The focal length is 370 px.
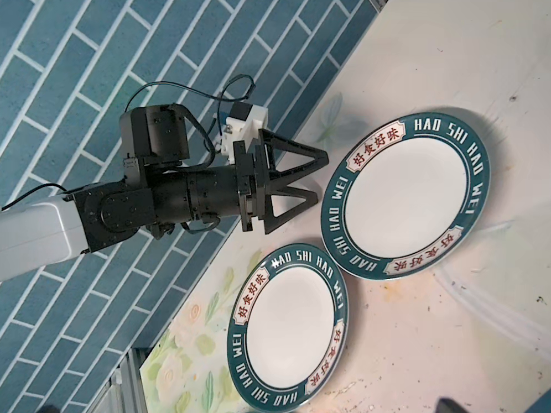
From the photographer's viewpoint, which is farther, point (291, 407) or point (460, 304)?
point (291, 407)

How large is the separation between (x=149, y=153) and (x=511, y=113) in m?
0.354

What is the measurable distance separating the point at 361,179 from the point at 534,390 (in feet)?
0.836

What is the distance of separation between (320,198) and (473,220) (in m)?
0.197

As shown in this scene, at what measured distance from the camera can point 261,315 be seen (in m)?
0.483

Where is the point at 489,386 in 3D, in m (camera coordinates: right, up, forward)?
(0.156, -0.125, 0.293)

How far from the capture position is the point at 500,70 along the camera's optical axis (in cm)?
40.7

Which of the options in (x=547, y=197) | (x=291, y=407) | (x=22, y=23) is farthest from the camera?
(x=22, y=23)

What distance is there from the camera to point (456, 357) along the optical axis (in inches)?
12.43

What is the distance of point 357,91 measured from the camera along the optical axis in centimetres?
54.8

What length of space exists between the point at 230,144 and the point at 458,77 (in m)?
0.265

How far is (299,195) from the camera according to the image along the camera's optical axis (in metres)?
0.456

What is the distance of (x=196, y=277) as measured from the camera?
691 millimetres

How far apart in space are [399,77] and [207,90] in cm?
27.4

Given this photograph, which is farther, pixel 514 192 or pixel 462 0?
pixel 462 0

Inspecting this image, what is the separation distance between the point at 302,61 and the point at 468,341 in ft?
1.533

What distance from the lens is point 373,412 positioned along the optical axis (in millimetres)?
340

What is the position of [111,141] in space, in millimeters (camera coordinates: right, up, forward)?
(-246, 89, 533)

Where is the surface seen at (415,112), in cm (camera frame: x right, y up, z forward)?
(16.2, 10.4, 46.0)

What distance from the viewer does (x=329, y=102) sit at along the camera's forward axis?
0.586m

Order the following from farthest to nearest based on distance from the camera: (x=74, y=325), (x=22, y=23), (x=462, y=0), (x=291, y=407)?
(x=74, y=325) → (x=462, y=0) → (x=22, y=23) → (x=291, y=407)

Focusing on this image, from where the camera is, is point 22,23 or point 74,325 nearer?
point 22,23

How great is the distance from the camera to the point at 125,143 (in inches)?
14.87
